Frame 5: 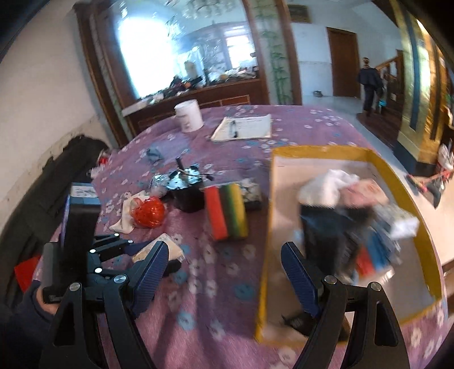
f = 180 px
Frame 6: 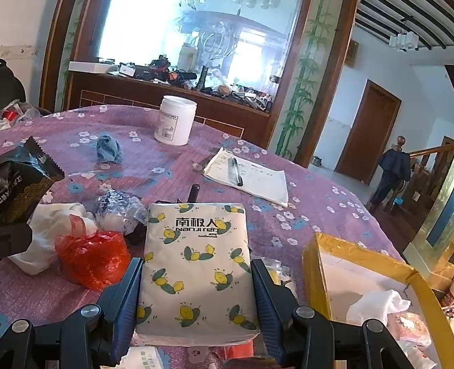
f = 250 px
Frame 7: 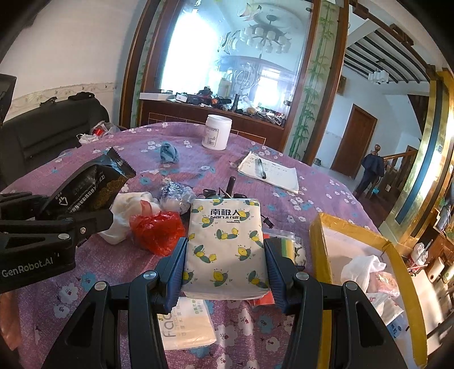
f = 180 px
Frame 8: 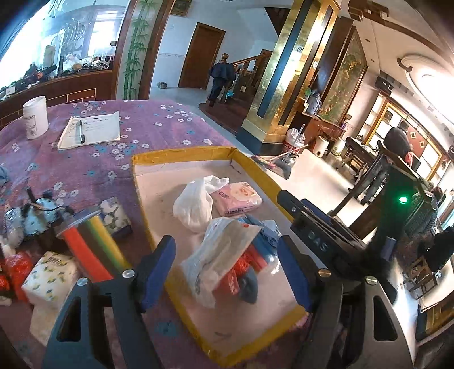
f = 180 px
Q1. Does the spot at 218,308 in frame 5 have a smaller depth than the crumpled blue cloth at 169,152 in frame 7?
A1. yes

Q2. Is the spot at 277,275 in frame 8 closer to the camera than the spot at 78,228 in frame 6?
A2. no

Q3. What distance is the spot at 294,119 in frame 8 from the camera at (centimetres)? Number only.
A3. 219

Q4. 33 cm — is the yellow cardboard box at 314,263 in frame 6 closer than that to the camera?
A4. yes

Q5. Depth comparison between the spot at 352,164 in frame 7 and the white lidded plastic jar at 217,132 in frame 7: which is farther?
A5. spot at 352,164 in frame 7

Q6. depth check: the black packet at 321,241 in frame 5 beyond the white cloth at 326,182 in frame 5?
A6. no

